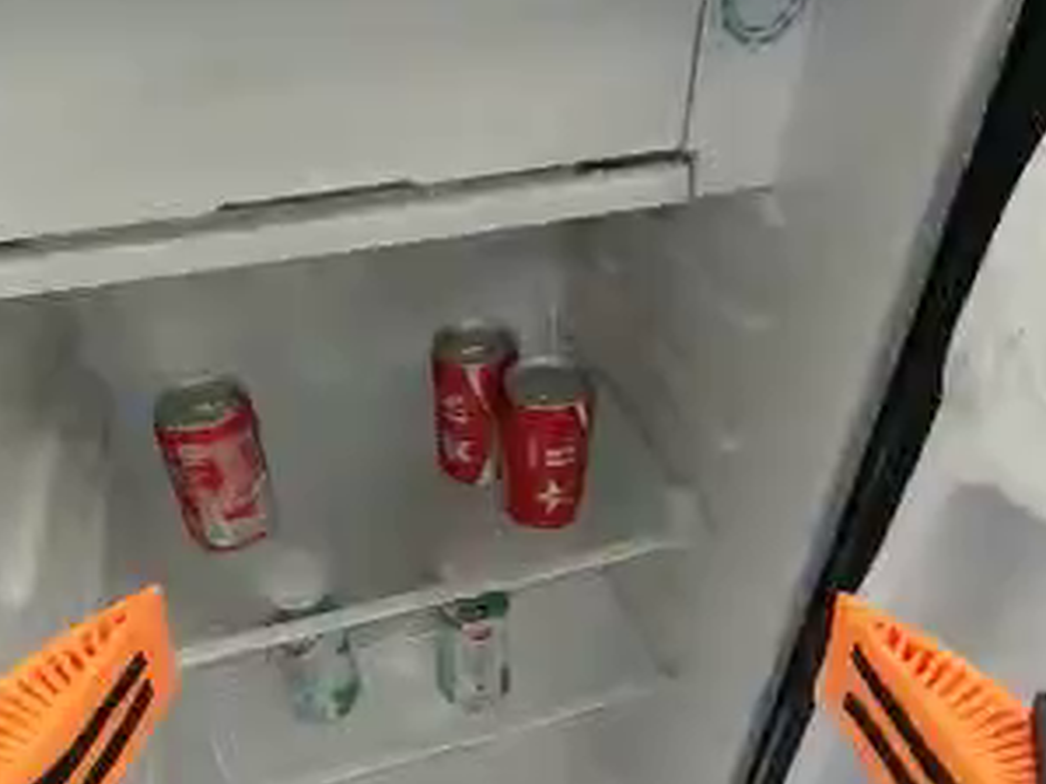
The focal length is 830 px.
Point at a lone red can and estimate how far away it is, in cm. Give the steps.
Location: (215, 463)
Endpoints: (191, 381), (245, 544)
Span in the image = √((245 - 191)² + (544 - 381)²) = 172 px
Real span ≈ 10.9 cm
Distance = focal length × real span / span in the image = 830 × 10.9 / 172 = 52.6 cm
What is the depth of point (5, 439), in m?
0.446
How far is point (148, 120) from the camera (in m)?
0.295
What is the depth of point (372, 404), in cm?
73.3
